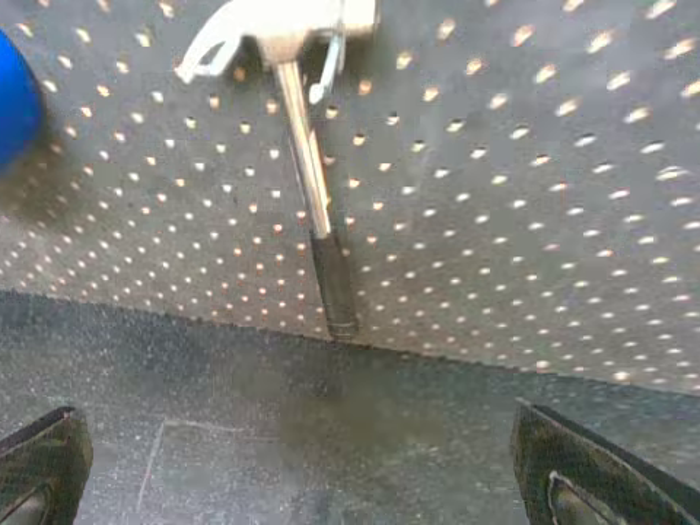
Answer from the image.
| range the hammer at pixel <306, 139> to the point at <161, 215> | 11.4 centimetres |
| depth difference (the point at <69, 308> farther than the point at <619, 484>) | 28.5 centimetres |
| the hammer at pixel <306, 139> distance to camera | 20.6 centimetres |
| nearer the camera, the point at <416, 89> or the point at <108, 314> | the point at <416, 89> |
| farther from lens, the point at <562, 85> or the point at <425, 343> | the point at <425, 343> |
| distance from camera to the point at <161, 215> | 27.0 centimetres |
